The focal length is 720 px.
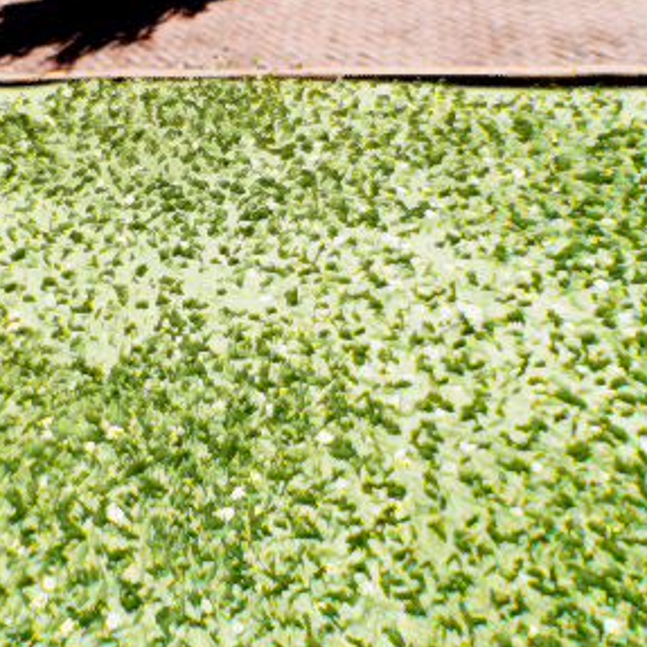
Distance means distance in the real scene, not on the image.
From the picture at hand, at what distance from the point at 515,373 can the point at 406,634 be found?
1787 millimetres

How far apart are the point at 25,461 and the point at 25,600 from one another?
906 millimetres

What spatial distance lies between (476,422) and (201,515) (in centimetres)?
176

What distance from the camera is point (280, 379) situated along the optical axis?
5029 millimetres

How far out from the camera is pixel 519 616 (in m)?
4.02

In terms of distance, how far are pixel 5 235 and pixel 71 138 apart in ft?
5.88

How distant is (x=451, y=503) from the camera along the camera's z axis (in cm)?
436

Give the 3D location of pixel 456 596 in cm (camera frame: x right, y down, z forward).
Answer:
(62, 132, 406)

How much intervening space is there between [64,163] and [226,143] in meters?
1.69

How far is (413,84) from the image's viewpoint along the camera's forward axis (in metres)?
8.11

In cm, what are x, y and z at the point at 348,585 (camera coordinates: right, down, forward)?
(9, 129, 403)

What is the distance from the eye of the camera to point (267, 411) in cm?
484

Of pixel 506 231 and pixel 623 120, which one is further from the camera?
pixel 623 120

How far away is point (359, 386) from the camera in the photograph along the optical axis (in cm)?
499

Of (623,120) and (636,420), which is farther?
(623,120)

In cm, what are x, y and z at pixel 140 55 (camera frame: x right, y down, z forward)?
(-242, -358, 896)

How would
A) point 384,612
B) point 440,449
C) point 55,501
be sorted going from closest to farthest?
point 384,612 → point 55,501 → point 440,449

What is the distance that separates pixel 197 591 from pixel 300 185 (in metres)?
3.77

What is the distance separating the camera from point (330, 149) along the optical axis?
7.09 metres

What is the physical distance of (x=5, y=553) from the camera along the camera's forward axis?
4.06 m

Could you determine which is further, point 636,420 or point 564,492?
point 636,420

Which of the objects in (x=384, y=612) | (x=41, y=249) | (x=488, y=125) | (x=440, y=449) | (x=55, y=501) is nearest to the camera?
(x=384, y=612)

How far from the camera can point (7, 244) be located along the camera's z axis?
598cm
